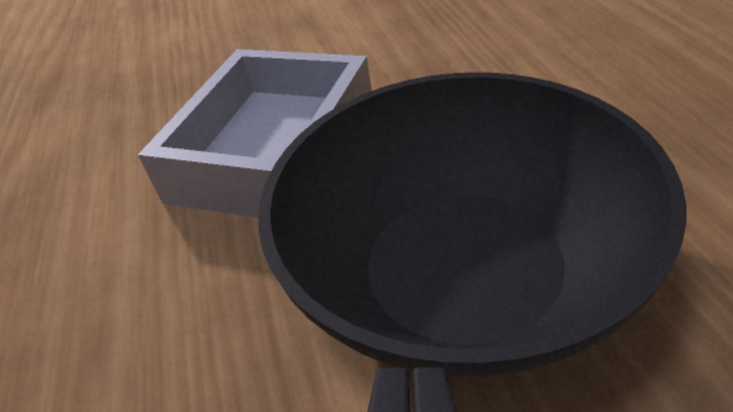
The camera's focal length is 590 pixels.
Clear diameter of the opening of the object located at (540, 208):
15.3 centimetres
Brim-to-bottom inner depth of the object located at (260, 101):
2.7 centimetres
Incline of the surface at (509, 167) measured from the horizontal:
44 deg
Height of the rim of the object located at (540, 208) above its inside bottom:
4.8 centimetres
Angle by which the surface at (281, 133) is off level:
0 deg
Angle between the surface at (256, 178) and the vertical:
0 deg
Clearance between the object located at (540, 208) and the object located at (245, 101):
1.1 centimetres
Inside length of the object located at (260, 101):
9.5 centimetres
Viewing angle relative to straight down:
47 deg
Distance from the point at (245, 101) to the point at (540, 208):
20.8 centimetres
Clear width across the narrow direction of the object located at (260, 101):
7.4 centimetres
